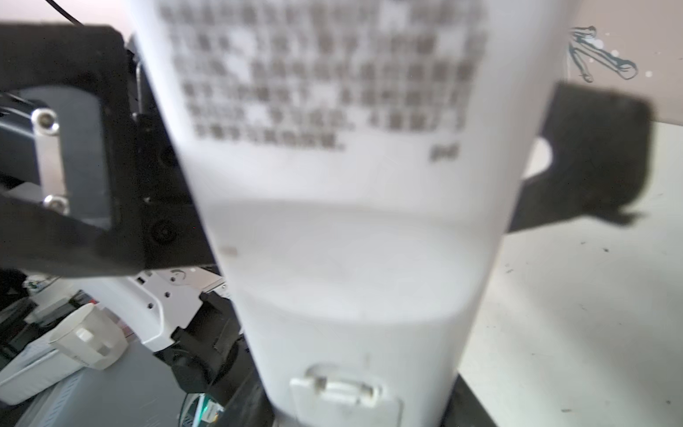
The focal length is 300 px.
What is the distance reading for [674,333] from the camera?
260 millimetres

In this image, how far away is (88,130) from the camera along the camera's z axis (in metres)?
0.073

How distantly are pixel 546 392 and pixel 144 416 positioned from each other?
0.560 meters

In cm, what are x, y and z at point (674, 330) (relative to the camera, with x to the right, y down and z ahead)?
(30.7, 10.0, 26.1)

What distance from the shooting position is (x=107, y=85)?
7.3 cm

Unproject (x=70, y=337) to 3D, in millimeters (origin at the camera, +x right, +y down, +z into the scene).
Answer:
(-496, 211, 577)

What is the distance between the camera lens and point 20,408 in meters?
0.684

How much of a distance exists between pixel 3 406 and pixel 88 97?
994mm

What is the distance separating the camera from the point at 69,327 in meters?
0.596

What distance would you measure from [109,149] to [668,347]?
1.353 ft

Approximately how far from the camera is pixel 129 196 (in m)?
0.082

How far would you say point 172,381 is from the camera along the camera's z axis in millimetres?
518

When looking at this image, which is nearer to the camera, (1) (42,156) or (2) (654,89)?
(1) (42,156)

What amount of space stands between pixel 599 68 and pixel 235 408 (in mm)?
780

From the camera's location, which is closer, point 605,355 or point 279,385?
point 279,385

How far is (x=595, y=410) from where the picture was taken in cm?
24.9

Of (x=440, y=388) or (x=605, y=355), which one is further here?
(x=605, y=355)

